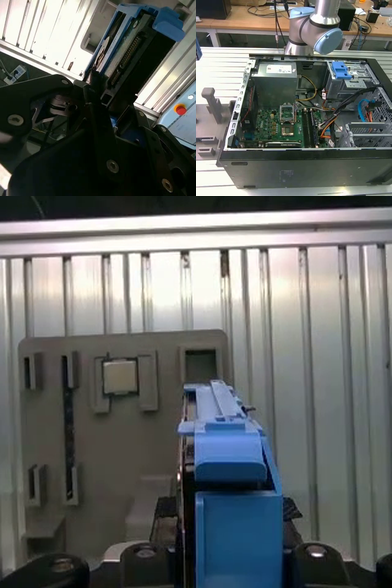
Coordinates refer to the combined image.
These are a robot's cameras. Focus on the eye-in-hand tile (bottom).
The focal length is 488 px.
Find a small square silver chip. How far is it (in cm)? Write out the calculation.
Location: (120, 376)
Edge pixels: (119, 359), (119, 395)
Apparent size = 395 − 359 = 36 px
Physical size ≈ 3.4 cm
Depth = focal length × physical size / apparent size = 488 × 3.4 / 36 = 46.1 cm
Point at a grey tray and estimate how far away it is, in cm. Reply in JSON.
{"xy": [53, 402], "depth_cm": 48.0}
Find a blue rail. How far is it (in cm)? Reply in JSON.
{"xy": [231, 504], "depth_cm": 11.5}
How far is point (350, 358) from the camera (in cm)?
49.3
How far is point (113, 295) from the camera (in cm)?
49.4
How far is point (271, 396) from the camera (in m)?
0.492
